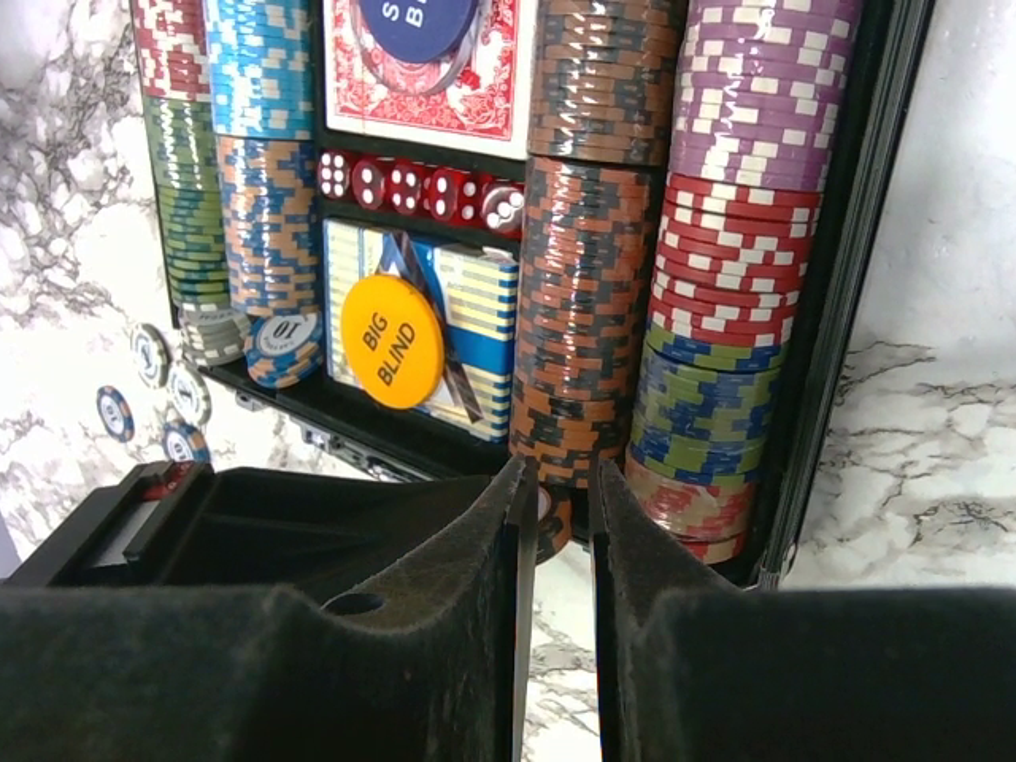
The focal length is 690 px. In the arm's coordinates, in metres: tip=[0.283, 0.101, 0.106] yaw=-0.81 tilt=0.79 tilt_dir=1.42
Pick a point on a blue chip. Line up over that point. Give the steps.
Blue chip: pixel (435, 32)
Where the gripper would land: (662, 413)
Error right in the picture ≈ -0.080 m
Error up in the picture ≈ 0.106 m
Picture right, in the arm's axes = (cos(yaw), sin(yaw)) = (cos(-0.81), sin(-0.81)) = (0.689, -0.724)
Picture up, in the arm's axes = (-sin(yaw), cos(yaw)) = (0.724, 0.689)
Move = error right · picture right + error up · picture up = -0.080 · (0.689, -0.724) + 0.106 · (0.724, 0.689) = (0.022, 0.131) m
Goal = tip + move = (0.283, 0.101) + (0.022, 0.131) = (0.305, 0.232) m
Distance to move = √(0.022² + 0.131²) = 0.133 m
Already lined up (within 0.02 m)? 0.133 ≥ 0.02, so no
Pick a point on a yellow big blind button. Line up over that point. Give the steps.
Yellow big blind button: pixel (388, 321)
Where the gripper would land: (662, 413)
Error right in the picture ≈ -0.110 m
Error up in the picture ≈ 0.015 m
Picture right, in the arm's axes = (cos(yaw), sin(yaw)) = (cos(-0.81), sin(-0.81)) = (0.689, -0.724)
Picture up, in the arm's axes = (-sin(yaw), cos(yaw)) = (0.724, 0.689)
Move = error right · picture right + error up · picture up = -0.110 · (0.689, -0.724) + 0.015 · (0.724, 0.689) = (-0.065, 0.090) m
Goal = tip + move = (0.283, 0.101) + (-0.065, 0.090) = (0.218, 0.191) m
Distance to move = √((-0.065)² + 0.090²) = 0.111 m
Already lined up (within 0.02 m)? 0.111 ≥ 0.02, so no
